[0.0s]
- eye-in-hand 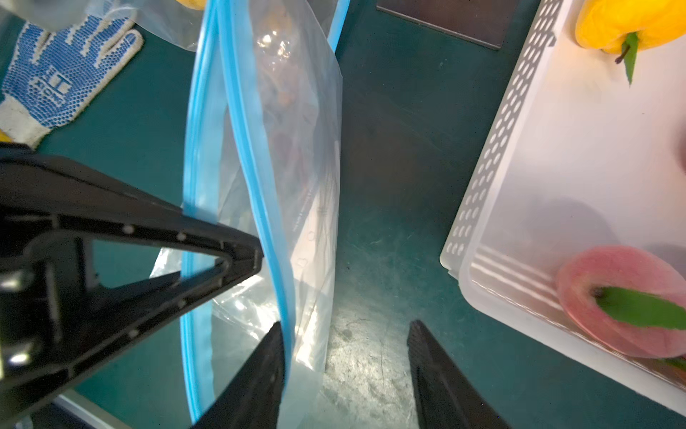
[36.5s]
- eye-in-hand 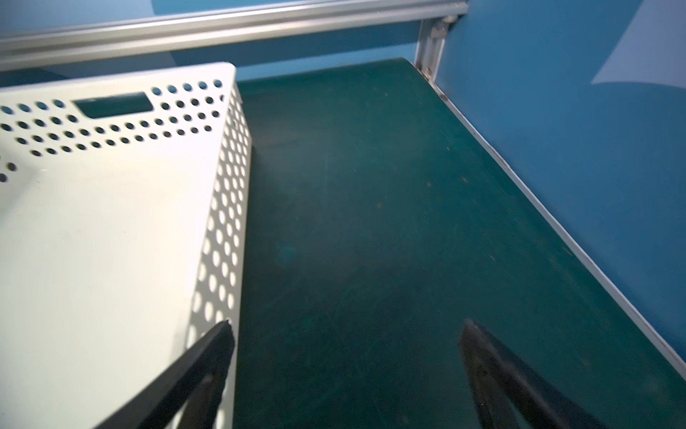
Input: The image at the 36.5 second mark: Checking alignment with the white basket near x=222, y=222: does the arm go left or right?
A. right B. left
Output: B. left
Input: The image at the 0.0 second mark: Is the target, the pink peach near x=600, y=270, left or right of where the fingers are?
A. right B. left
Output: A. right
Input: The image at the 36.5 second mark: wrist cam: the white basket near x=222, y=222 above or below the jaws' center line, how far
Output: Up: 0.4 centimetres.
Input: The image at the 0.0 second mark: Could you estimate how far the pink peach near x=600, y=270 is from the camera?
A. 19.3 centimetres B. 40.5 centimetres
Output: A. 19.3 centimetres
